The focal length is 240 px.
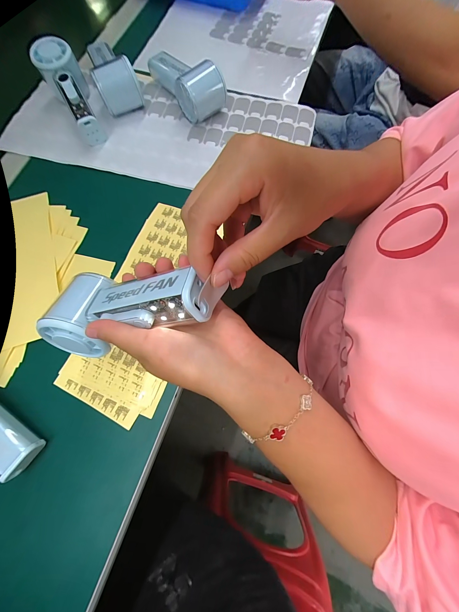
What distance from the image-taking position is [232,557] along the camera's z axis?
38.9 centimetres

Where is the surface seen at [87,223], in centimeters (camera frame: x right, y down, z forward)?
(-19.9, -11.6, 34.4)

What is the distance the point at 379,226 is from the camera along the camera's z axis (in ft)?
0.675

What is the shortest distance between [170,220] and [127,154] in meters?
0.144

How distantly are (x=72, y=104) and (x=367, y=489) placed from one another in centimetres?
56.9

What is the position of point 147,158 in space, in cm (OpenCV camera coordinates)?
(-12.4, -22.2, 36.9)

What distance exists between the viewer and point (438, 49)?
12.34 inches

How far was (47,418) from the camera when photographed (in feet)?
0.889

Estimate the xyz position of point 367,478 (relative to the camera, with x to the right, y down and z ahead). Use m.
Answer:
(0.105, 0.131, 0.187)

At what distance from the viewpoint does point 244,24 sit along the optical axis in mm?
456

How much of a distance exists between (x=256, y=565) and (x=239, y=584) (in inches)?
1.74

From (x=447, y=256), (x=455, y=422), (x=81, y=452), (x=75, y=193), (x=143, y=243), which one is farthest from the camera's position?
(x=75, y=193)

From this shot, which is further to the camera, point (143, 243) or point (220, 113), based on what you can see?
point (220, 113)

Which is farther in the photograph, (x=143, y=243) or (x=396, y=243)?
(x=143, y=243)

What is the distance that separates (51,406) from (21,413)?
34mm

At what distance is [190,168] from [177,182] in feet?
0.102

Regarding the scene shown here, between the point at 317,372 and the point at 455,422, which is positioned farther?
the point at 317,372

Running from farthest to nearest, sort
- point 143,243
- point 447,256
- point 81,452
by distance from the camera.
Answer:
point 143,243, point 81,452, point 447,256

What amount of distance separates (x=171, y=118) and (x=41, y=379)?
0.420m

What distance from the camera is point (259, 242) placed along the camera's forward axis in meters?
0.150

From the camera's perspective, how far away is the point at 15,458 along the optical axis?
23.3cm

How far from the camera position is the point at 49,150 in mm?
375

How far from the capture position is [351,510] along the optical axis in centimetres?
17.8
